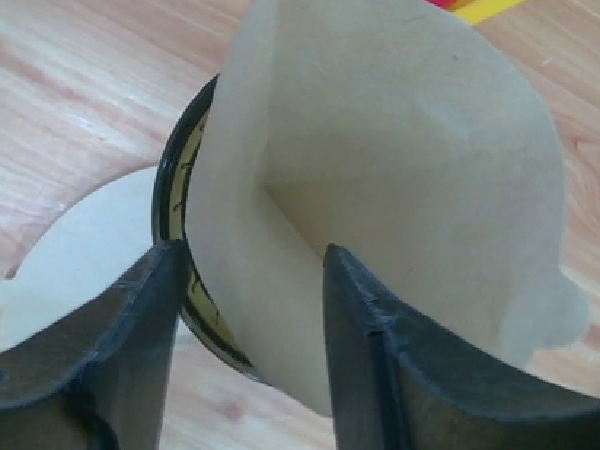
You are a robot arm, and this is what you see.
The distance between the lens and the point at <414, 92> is 16 cm.
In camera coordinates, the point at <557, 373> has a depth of 45 cm.
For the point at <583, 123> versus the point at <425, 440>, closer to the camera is the point at <425, 440>.
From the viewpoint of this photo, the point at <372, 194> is 19 cm away.
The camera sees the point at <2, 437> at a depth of 4 cm.
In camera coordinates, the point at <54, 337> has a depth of 9 cm.
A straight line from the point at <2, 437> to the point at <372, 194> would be 15 cm long.
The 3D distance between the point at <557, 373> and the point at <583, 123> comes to 17 cm.
